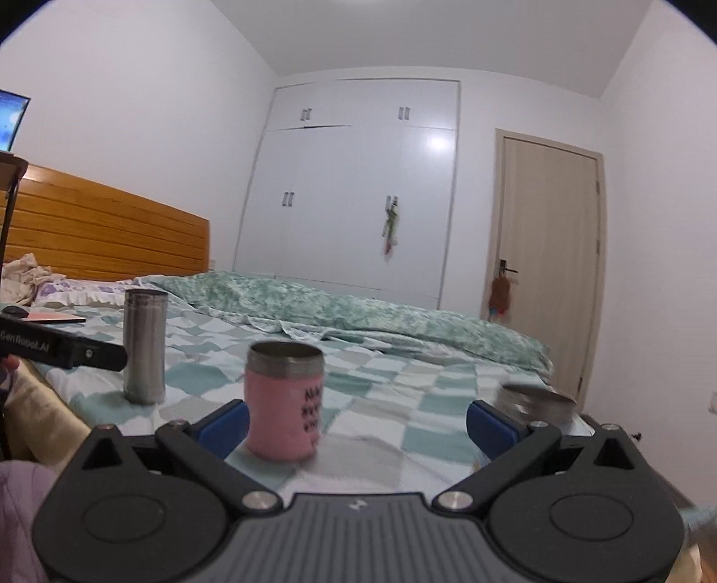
between the wooden headboard near <103, 224> and pixel <335, 131> which is further from camera
Answer:
Pixel <335, 131>.
between the pink cup near <285, 399> and the tumbler near <144, 345> which is further from camera
Answer:
The tumbler.
between pixel <323, 316> and pixel <262, 154> which is further from camera
Answer:
Pixel <262, 154>.
